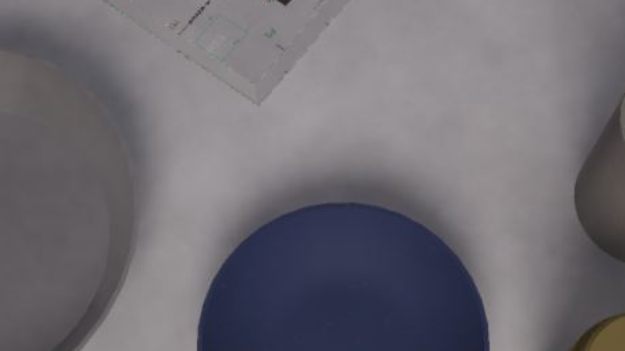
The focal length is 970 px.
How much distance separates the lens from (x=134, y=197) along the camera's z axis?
0.571 meters

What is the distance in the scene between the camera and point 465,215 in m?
0.608

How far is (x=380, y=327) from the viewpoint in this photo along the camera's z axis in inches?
22.74

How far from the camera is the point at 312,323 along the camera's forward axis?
0.580 meters
